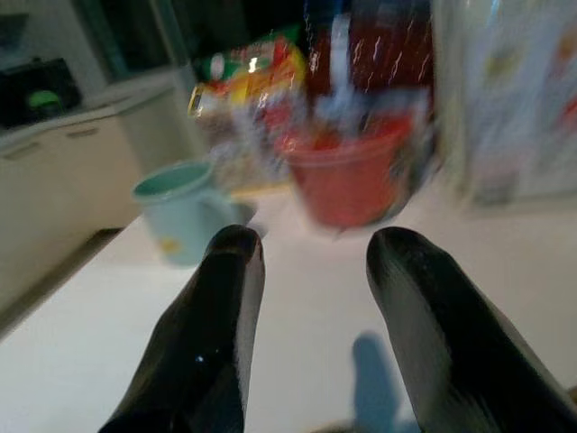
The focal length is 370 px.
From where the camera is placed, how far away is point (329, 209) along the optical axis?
333 mm

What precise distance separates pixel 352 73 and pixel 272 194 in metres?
0.17

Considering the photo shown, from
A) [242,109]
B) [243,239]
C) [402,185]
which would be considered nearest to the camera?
[243,239]

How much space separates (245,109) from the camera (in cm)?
41.2

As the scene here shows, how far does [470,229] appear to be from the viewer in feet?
0.98

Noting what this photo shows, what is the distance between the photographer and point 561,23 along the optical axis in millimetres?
237

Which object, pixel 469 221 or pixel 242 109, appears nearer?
pixel 469 221

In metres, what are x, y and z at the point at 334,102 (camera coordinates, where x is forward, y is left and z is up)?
(0.393, -0.049, 0.119)

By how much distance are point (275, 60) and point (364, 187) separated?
0.708ft

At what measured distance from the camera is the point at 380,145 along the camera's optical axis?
29.0 cm

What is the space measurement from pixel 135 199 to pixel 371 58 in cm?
26.1

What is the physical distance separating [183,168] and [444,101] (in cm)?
25.8

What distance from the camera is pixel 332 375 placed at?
8.39 inches

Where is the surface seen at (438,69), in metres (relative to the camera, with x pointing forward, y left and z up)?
(0.323, -0.133, 0.127)

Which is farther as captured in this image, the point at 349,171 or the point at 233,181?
the point at 233,181

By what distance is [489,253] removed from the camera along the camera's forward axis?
0.884 ft

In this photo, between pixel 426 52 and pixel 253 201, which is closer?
pixel 426 52

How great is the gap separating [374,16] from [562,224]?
0.25 m

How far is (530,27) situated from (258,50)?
0.33m

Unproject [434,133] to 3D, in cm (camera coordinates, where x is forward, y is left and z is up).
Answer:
(36.6, -14.6, 8.0)

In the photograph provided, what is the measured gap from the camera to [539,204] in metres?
0.30

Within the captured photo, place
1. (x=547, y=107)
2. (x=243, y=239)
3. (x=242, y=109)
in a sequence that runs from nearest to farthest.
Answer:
(x=243, y=239), (x=547, y=107), (x=242, y=109)

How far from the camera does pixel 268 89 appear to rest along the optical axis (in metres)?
0.41
